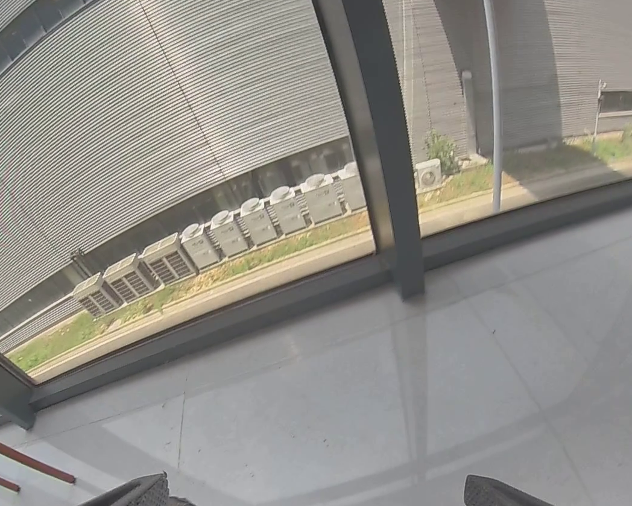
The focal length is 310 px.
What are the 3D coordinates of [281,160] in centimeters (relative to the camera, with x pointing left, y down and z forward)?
(8.1, -21.7, 74.2)

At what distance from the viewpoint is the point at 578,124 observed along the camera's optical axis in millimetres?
762

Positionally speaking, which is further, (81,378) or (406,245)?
(81,378)

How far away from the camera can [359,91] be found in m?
0.558

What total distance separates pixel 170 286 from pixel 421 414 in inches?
28.88

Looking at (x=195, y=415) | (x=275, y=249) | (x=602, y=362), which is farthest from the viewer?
(x=275, y=249)

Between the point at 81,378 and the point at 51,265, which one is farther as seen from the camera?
the point at 81,378

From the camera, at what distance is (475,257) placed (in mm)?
848

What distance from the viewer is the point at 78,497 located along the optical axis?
556mm

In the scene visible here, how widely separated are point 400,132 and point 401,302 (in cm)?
42.0

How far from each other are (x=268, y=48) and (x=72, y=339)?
103.4 cm

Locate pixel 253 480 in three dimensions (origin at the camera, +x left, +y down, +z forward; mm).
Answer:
(133, 454, 520)

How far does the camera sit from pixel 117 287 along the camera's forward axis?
822 mm

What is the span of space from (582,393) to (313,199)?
2.450 ft

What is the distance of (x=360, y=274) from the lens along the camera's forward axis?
84.8 cm

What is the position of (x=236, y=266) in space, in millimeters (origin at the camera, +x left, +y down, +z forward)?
(220, 32, 855)

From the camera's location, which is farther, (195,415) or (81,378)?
(81,378)

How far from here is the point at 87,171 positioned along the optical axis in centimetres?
66.0

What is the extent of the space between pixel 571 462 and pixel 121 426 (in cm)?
110.2

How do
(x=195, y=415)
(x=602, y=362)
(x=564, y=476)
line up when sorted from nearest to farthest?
(x=564, y=476) → (x=602, y=362) → (x=195, y=415)

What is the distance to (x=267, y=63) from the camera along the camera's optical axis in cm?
63.2

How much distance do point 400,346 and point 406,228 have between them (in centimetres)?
26.7

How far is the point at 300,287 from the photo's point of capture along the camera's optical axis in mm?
878
